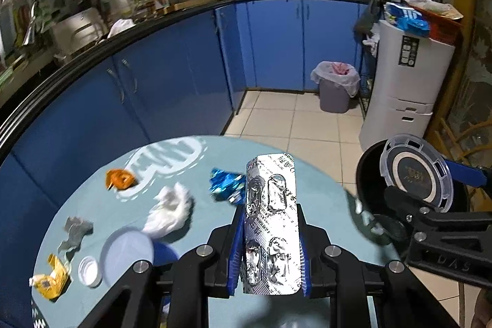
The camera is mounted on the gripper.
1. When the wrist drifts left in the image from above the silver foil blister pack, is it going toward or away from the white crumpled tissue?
toward
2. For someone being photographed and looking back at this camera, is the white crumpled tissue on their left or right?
right
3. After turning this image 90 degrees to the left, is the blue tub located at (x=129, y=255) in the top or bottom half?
bottom
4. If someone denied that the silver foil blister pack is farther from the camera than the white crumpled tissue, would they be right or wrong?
right
